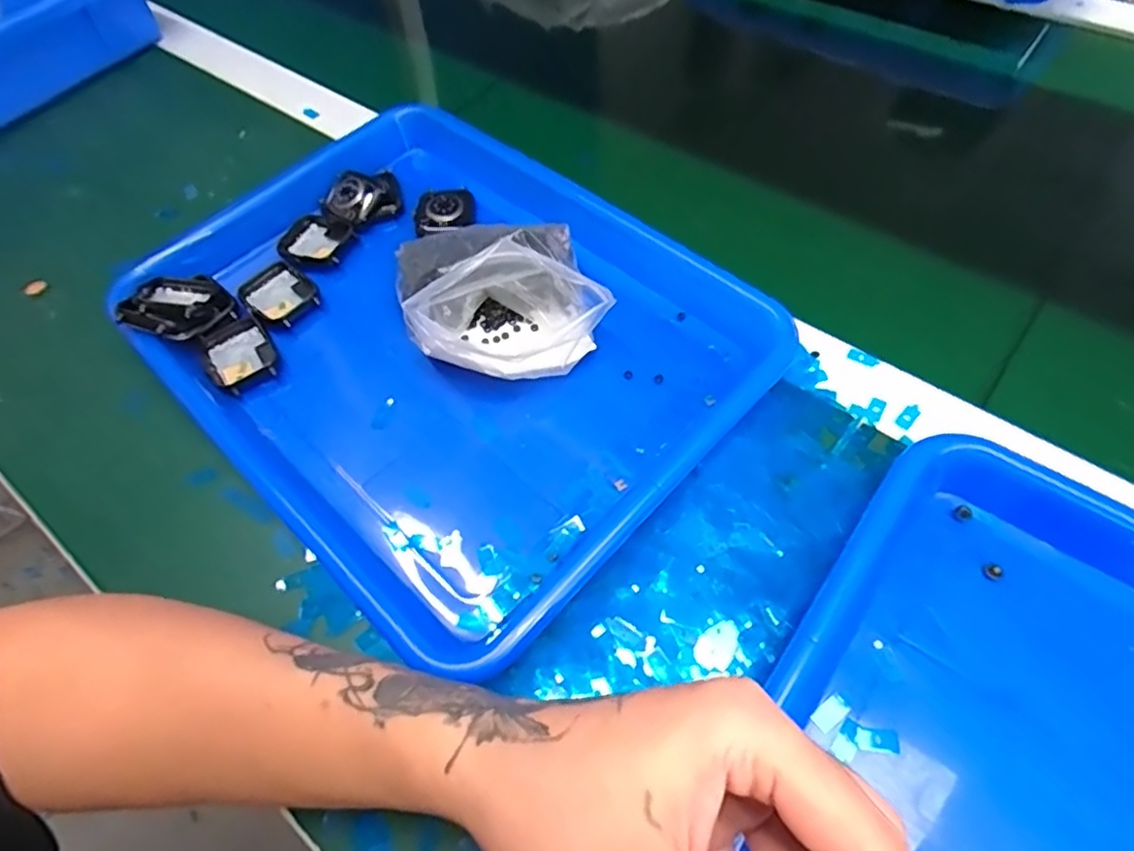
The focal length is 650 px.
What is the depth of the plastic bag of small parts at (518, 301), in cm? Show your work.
Opposite edges: (398, 298), (615, 299)
Physical size ≈ 11.8 cm
Size in the image = √((615 - 398)² + (299 - 298)²) = 217 px
Depth = focal length × physical size / size in the image = 650 × 11.8 / 217 = 35.3 cm
